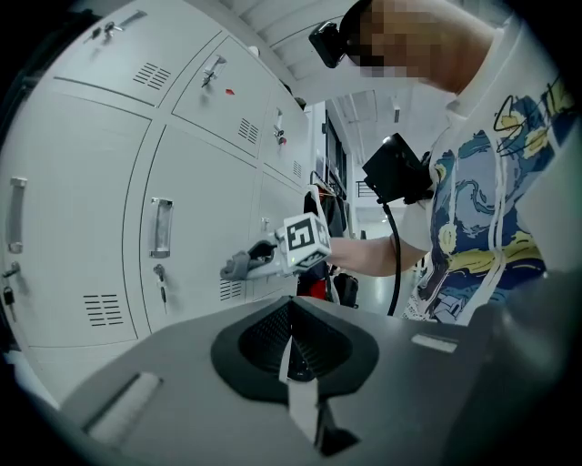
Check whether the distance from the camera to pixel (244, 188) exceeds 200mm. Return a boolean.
true

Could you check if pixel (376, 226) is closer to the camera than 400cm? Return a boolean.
false

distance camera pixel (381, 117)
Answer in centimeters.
Depth: 323.0cm.

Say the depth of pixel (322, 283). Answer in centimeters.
124.2cm.

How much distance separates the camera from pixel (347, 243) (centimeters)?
About 31.5cm.

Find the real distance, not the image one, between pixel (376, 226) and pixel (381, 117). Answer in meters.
Close to 4.150m.

